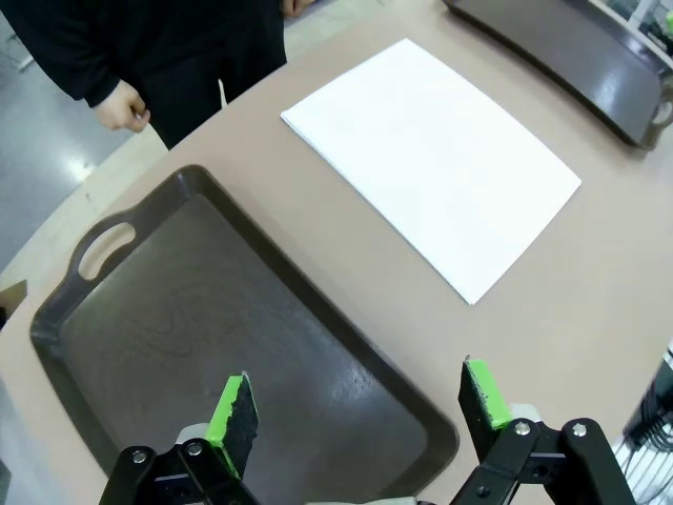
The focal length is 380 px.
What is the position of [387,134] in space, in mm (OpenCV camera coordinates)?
(57, -137, 409)

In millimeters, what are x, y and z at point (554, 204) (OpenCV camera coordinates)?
(247, -59, 379)

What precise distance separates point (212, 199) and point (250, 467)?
26.6 cm

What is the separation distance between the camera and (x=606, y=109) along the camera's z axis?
418mm

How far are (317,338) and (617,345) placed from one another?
327 mm

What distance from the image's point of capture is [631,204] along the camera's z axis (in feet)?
1.244

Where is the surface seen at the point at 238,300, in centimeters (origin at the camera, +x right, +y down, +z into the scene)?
(-9.3, 4.1, 35.0)

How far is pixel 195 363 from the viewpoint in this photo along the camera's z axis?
1.091 feet

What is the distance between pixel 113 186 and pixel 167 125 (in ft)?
3.367

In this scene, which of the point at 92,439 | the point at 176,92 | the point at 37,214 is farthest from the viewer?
the point at 37,214

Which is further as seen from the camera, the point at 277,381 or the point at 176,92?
the point at 176,92

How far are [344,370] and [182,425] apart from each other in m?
0.163

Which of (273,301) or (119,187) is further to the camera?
(119,187)

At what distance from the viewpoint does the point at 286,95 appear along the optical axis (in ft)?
1.417

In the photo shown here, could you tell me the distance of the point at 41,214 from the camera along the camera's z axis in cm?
140.8

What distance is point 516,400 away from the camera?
1.047ft

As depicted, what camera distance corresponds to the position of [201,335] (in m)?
0.341

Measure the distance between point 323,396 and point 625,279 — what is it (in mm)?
361

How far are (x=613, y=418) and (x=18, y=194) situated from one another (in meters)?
2.312

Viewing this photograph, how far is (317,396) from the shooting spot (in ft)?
1.057

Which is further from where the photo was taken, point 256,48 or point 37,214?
point 37,214

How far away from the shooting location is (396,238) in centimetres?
37.1

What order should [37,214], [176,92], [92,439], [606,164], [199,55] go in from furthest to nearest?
[37,214]
[176,92]
[199,55]
[606,164]
[92,439]
